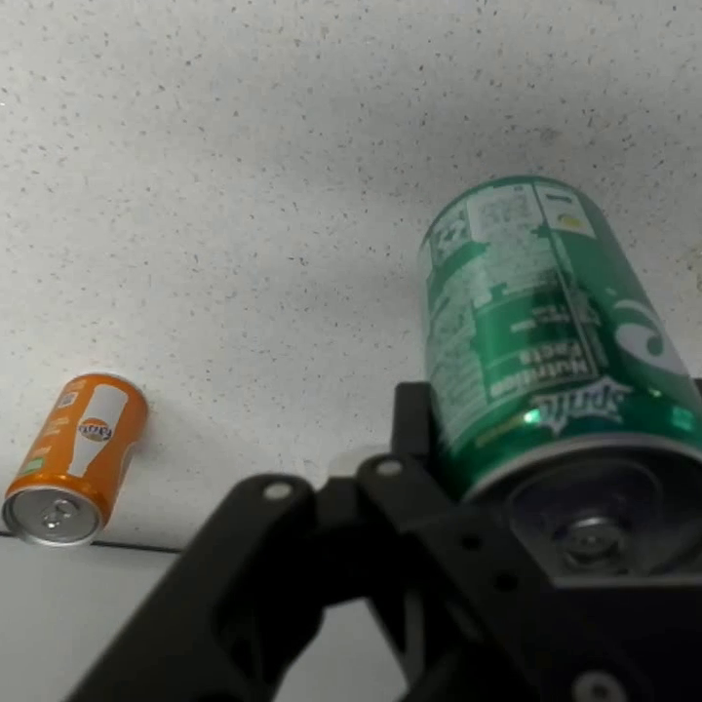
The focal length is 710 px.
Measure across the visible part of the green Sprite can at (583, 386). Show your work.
Real size ~ 5.3 cm
Opposite edges: (441, 462), (668, 341)
Size in pixels = sqrt((668 - 441)**2 + (462 - 341)**2) = 257 px
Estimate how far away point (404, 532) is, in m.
0.10
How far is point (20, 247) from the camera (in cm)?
41.8
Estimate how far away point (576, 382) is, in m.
0.13
